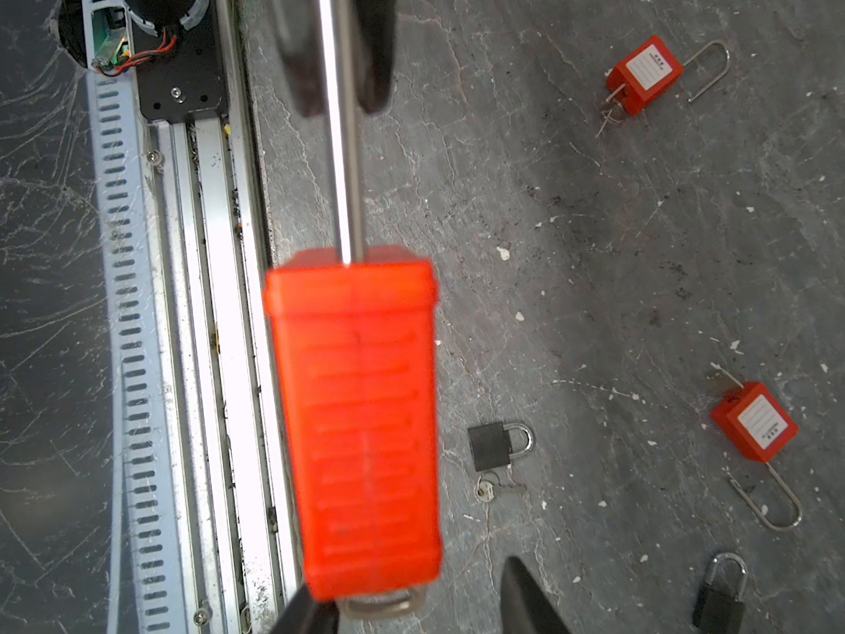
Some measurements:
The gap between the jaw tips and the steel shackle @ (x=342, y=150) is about 9cm.
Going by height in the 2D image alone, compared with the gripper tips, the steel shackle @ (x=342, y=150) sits higher.
